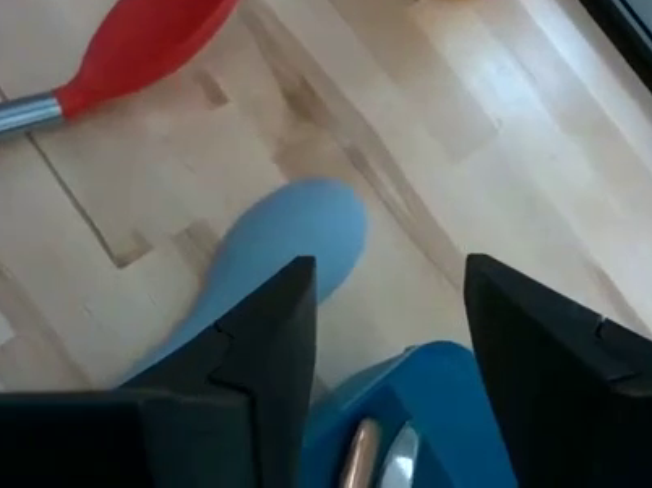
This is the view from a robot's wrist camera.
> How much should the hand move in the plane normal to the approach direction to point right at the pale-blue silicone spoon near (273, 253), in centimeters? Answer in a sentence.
Shift 4.6 cm left and 5.5 cm down.
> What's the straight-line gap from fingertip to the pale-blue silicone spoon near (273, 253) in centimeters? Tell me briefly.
Around 14.1 cm, I'd say.
